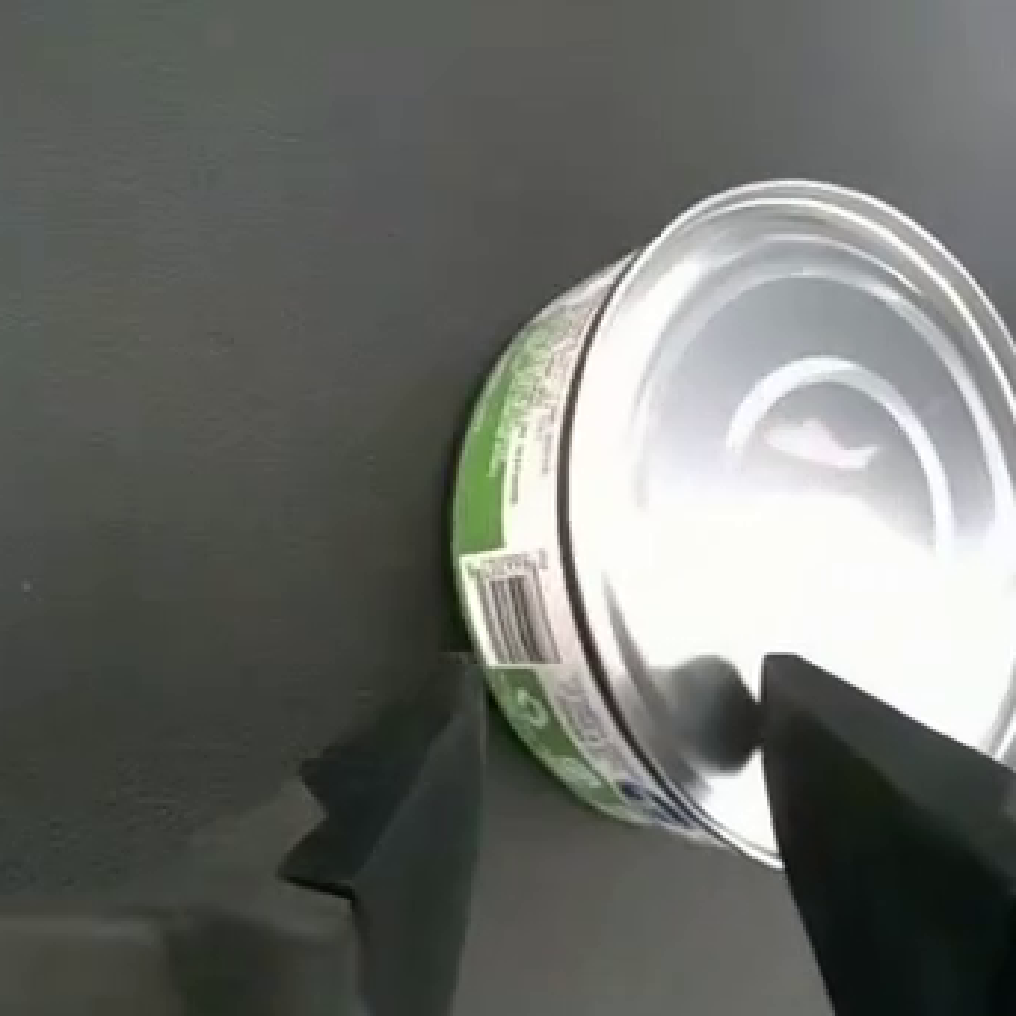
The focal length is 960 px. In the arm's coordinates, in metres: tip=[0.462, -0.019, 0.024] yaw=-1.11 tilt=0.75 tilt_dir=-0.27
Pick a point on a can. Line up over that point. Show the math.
Can: pixel (759, 484)
Where the gripper would land: (615, 711)
Gap right in the picture ≈ 0.015 m
Gap up in the picture ≈ 0.026 m
Picture right, in the arm's axes = (cos(yaw), sin(yaw)) = (cos(-1.11), sin(-1.11)) = (0.445, -0.896)
Picture up, in the arm's axes = (-sin(yaw), cos(yaw)) = (0.896, 0.445)
Move = gap right * picture right + gap up * picture up = 0.015 * (0.445, -0.896) + 0.026 * (0.896, 0.445) = (0.030, -0.002) m
Goal = tip + move = (0.462, -0.019) + (0.030, -0.002) = (0.492, -0.021) m
Distance to move = sqrt(0.030^2 + (-0.002)^2) = 0.030 m
Lined up already (within 0.02 m)? 0.030 >= 0.02, so no
